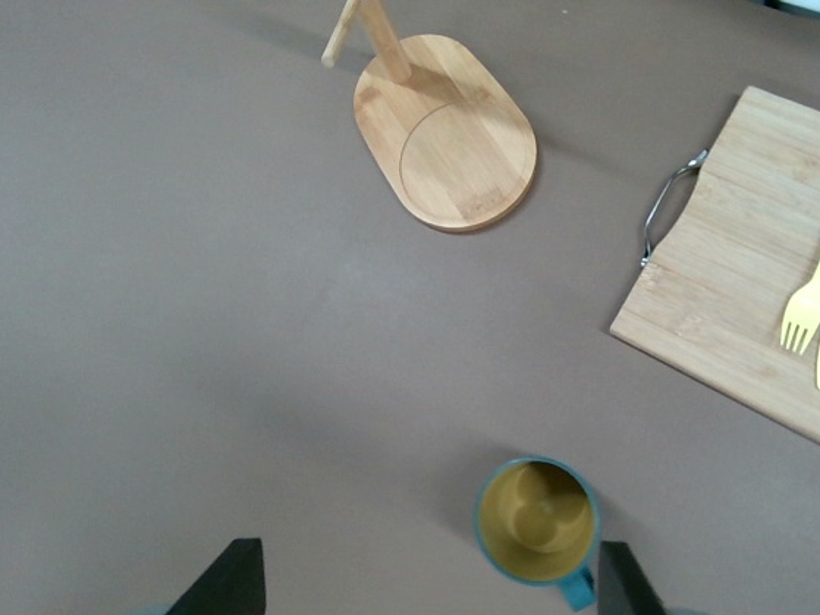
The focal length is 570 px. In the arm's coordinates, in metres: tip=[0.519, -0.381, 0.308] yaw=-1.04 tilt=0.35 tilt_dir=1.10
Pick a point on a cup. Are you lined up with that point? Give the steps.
Cup: pixel (536, 507)
Spot straight below the gripper: (529, 511)
Gap right in the picture ≈ 0.006 m
Gap up in the picture ≈ 0.002 m
Picture right, in the arm's axes = (cos(yaw), sin(yaw)) = (cos(-1.04), sin(-1.04)) = (0.506, -0.862)
Picture up, in the arm's axes = (-sin(yaw), cos(yaw)) = (0.862, 0.506)
Move = gap right × picture right + gap up × picture up = 0.006 × (0.506, -0.862) + 0.002 × (0.862, 0.506) = (0.005, -0.004) m
Target = tip + move = (0.519, -0.381) + (0.005, -0.004) = (0.524, -0.385) m
Length of the move = √(0.005² + (-0.004)²) = 0.006 m
Lined up (within 0.02 m)? 0.006 < 0.02, so yes
